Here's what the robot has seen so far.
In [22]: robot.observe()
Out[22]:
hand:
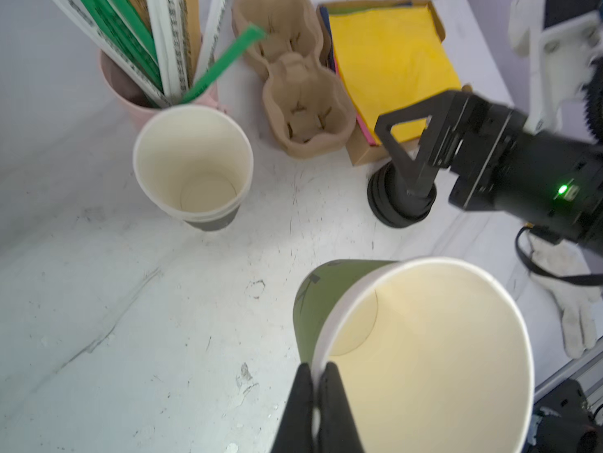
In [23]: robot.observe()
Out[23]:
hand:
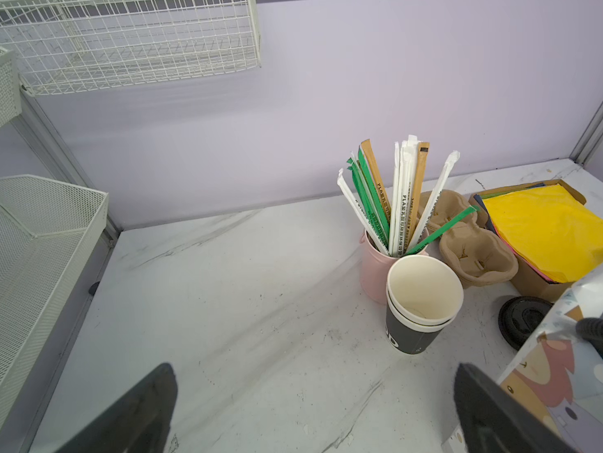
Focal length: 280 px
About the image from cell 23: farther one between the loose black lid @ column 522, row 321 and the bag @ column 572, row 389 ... The loose black lid
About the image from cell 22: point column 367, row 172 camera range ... 40 centimetres
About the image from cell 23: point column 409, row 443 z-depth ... 33 centimetres
